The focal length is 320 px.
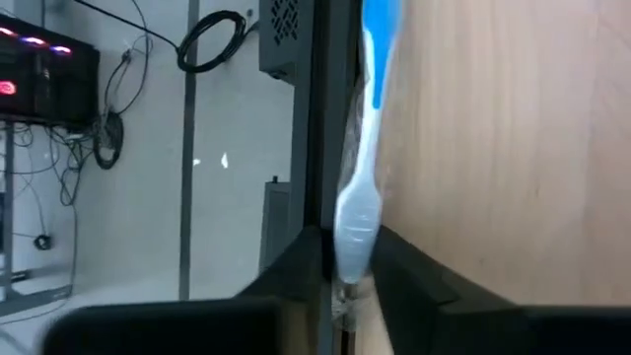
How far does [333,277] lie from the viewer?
9.1 centimetres

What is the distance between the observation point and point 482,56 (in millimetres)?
89

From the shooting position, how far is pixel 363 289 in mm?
93

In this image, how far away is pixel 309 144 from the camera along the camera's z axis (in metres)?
0.091

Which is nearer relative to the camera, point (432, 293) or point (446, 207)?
point (432, 293)

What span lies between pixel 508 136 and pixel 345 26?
5.2 centimetres

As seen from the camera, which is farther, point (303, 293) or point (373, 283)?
point (373, 283)

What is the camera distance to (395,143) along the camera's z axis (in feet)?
0.318

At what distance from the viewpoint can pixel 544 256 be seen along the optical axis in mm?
81

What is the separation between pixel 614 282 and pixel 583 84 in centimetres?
4.9

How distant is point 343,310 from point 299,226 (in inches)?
1.11

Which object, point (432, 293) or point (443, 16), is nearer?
point (432, 293)

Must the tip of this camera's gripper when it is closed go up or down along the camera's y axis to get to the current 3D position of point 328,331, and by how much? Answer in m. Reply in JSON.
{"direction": "down", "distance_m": 0.025}

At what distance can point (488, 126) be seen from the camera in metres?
0.086

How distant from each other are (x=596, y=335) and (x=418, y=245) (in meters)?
0.057

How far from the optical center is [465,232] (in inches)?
3.51

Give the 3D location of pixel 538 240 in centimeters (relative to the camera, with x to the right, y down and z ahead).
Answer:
(5.7, 1.5, 8.1)

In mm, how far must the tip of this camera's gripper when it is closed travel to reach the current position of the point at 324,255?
22

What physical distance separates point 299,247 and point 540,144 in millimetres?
70

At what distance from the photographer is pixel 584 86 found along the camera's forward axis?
0.080 m

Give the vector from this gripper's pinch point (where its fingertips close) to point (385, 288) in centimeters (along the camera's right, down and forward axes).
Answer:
(0.9, 1.1, -1.9)

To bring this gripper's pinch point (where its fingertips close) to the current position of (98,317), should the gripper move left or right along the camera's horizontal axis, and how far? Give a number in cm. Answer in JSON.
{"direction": "left", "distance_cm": 3.5}

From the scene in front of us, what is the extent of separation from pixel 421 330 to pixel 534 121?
62 mm

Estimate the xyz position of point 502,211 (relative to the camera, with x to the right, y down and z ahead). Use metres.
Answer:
(0.051, 0.009, 0.087)

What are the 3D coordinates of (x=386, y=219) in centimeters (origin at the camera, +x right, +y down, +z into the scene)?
(2.1, 1.2, 9.8)
